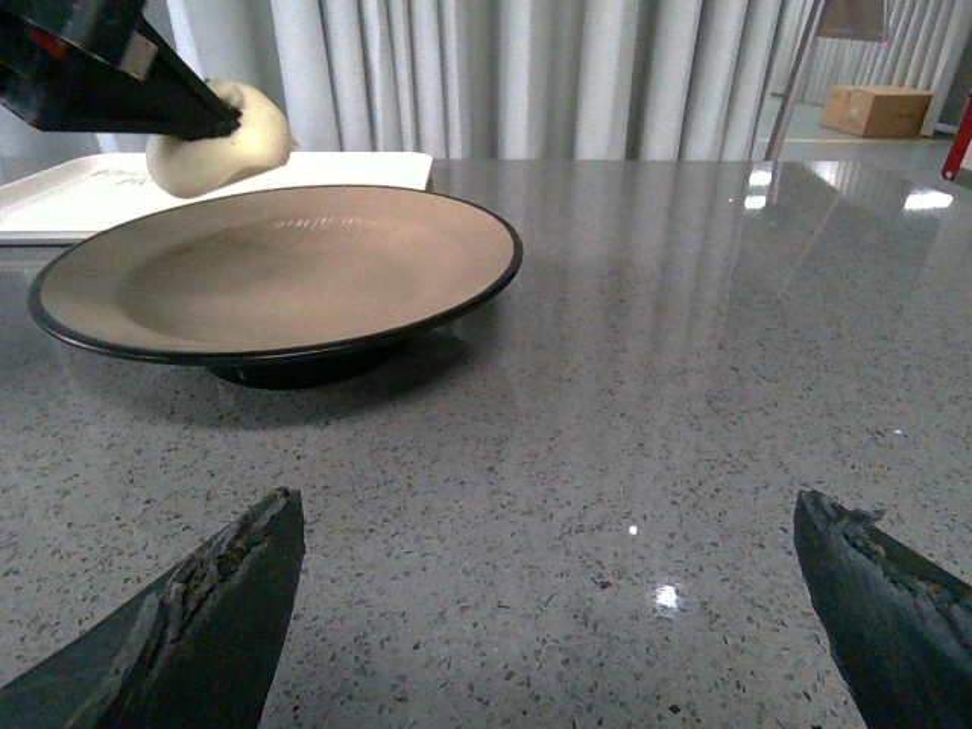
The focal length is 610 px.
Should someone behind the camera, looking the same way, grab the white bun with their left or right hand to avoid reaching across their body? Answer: left
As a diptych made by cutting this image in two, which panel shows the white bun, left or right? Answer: left
